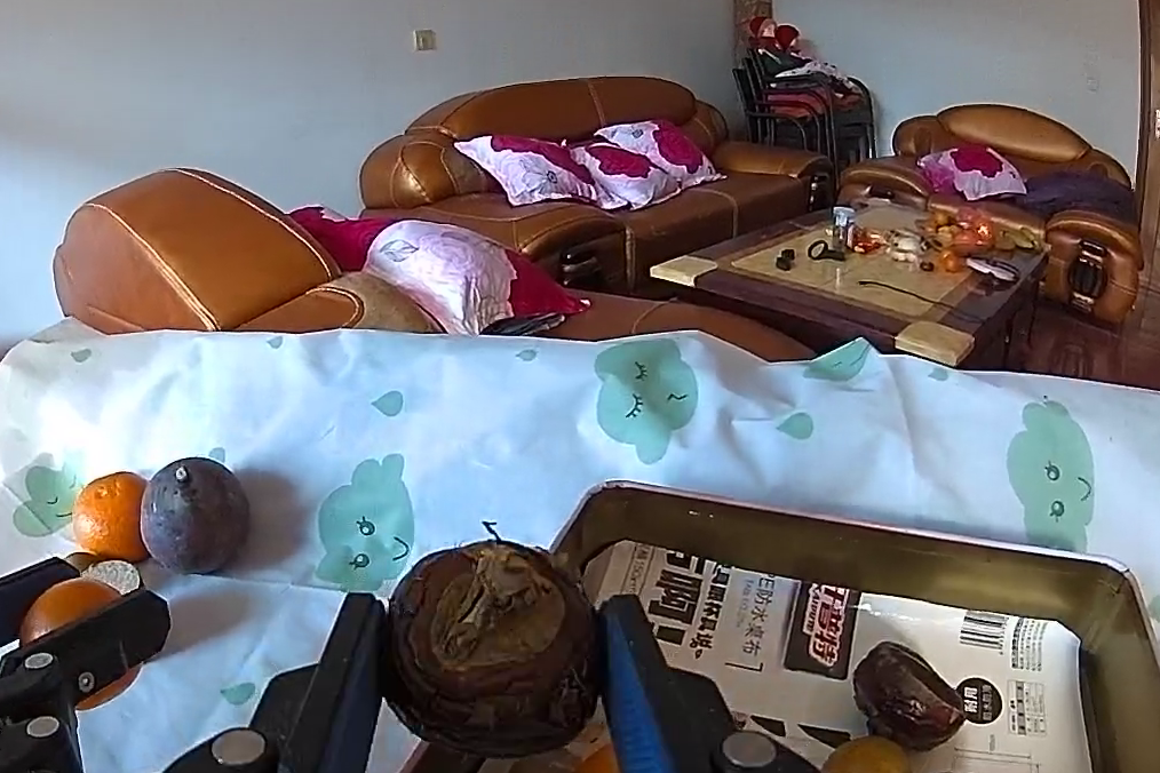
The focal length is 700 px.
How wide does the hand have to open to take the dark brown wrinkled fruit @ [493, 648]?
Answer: 3.3 cm
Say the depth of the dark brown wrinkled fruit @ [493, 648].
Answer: 10.4 cm
